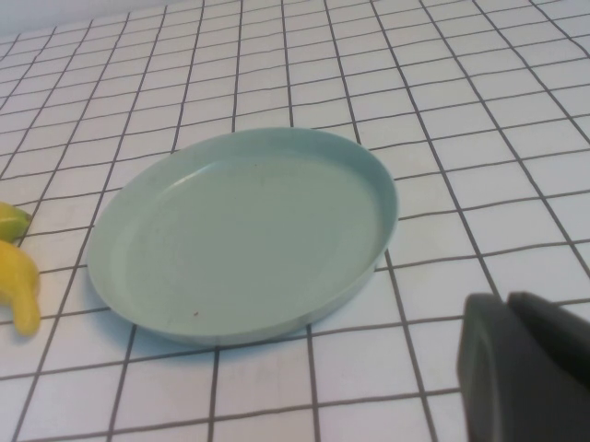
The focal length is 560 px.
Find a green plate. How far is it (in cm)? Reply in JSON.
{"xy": [239, 234], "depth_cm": 37.1}
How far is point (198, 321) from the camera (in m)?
0.32
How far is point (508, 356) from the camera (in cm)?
9.0
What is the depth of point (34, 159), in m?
0.49
